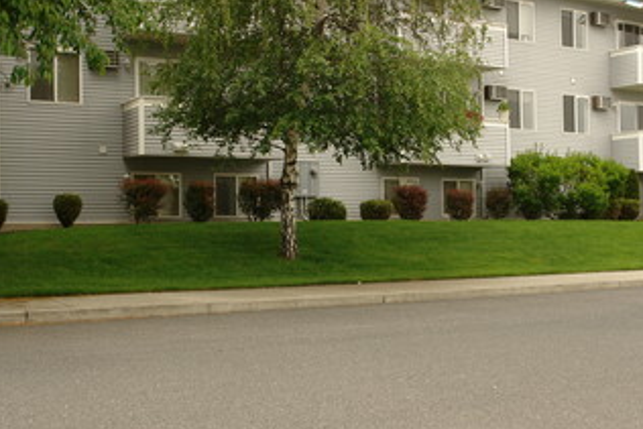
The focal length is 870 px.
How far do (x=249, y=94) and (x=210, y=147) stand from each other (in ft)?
26.3

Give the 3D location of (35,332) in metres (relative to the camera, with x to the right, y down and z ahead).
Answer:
(-3.52, 1.46, 10.72)

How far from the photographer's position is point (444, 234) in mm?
23069

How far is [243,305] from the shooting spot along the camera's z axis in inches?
523

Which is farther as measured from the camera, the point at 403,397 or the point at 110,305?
the point at 110,305

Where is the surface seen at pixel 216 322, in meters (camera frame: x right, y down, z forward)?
(-1.41, 1.45, 11.68)

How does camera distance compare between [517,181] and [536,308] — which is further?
[517,181]

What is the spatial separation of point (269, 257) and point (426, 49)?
5406mm

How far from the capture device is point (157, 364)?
8131 mm

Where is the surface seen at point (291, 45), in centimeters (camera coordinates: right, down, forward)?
(-58, -335, 1723)

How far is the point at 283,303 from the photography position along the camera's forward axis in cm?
1367

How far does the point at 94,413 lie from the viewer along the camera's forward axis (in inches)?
241

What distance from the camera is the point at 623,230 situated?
26175mm

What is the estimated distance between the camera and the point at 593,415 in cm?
595

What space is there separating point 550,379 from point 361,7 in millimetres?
10736

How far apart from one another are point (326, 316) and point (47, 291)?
478cm

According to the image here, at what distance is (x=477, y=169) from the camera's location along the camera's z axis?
99.1 ft

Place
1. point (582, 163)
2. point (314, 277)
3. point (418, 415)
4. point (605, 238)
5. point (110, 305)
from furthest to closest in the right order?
point (582, 163), point (605, 238), point (314, 277), point (110, 305), point (418, 415)

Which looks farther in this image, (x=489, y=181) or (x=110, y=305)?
(x=489, y=181)

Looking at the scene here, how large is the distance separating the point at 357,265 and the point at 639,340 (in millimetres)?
9424

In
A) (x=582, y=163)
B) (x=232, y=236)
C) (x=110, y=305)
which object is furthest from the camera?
(x=582, y=163)

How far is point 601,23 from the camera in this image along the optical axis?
33552 mm

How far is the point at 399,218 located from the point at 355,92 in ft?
40.0
